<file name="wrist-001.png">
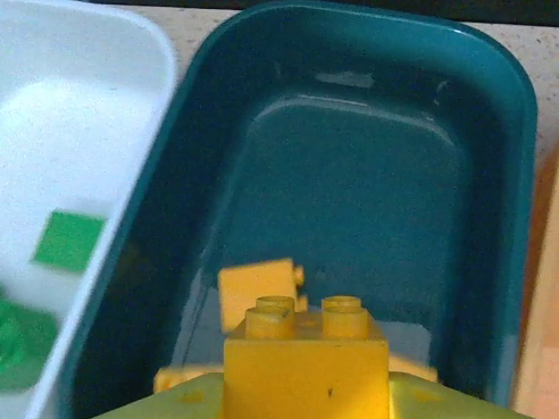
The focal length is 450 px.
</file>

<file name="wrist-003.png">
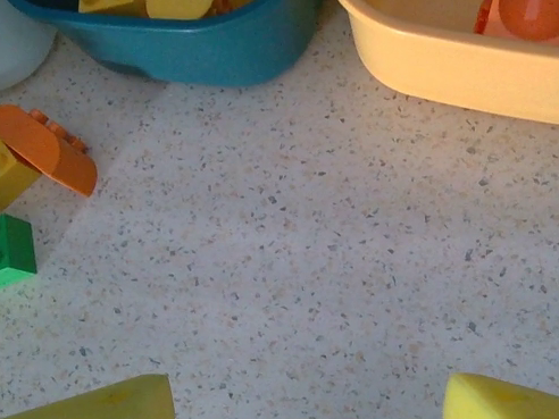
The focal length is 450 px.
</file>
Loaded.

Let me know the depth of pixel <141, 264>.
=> Approximately 23.5cm.
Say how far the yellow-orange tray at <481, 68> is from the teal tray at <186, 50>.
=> That's roughly 12.7cm.
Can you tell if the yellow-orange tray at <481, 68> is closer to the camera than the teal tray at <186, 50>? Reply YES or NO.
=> YES
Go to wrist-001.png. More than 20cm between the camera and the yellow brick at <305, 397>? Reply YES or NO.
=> NO
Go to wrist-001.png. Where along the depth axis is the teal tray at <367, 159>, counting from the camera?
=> It's roughly 26.1cm from the lens.
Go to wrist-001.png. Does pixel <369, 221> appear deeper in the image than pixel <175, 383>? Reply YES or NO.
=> YES
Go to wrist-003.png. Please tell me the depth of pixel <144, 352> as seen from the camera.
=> Maybe 21.9cm.
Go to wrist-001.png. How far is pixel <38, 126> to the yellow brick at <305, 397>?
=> 28.6cm
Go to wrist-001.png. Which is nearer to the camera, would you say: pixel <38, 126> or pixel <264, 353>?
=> That's pixel <264, 353>.
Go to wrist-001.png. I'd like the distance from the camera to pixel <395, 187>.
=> The camera is 25.2cm from pixel <395, 187>.
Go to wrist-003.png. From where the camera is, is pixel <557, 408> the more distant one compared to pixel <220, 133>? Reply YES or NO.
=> NO
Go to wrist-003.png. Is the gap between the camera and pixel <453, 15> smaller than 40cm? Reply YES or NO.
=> YES
